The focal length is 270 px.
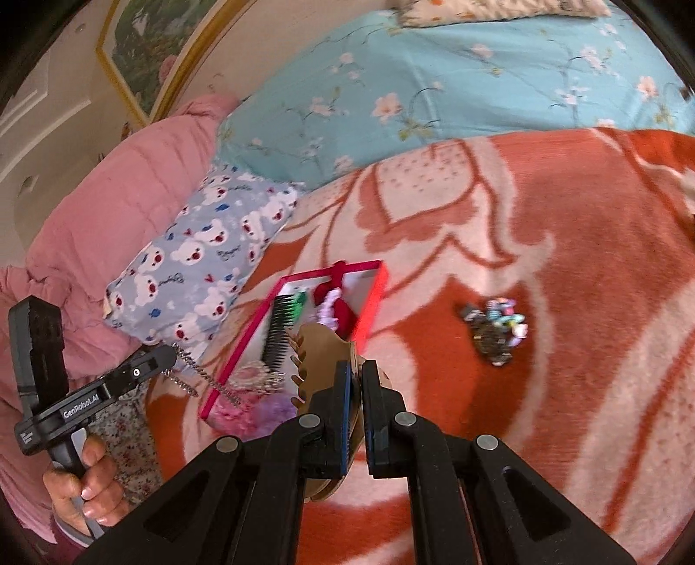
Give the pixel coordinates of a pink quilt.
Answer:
[108,218]

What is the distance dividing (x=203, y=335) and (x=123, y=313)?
0.694 feet

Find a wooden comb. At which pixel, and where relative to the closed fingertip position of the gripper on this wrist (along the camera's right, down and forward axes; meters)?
[321, 347], offset (-0.020, -0.008, 0.027)

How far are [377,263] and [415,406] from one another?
0.205 metres

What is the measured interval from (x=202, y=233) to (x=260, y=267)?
0.546ft

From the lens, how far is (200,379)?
442 mm

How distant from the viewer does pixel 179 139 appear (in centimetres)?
56.7

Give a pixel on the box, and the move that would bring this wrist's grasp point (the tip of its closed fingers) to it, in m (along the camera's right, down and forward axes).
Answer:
(375, 300), offset (0.028, -0.034, 0.210)

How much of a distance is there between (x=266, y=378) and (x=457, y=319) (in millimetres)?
247

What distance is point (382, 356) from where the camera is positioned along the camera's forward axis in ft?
0.961

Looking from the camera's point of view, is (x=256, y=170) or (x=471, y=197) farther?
(x=256, y=170)

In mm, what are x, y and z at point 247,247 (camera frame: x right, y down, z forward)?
(-247, -119, 584)

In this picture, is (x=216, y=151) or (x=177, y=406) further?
(x=216, y=151)

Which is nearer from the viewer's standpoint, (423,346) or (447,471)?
(447,471)

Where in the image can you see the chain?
(206, 376)

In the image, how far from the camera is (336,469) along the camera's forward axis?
0.061 metres

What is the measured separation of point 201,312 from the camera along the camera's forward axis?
50.0 cm

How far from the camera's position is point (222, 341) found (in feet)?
1.618

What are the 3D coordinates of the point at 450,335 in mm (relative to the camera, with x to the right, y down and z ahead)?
(104, 40, 274)

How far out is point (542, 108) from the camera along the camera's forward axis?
11.57 inches

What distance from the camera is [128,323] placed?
0.442 m
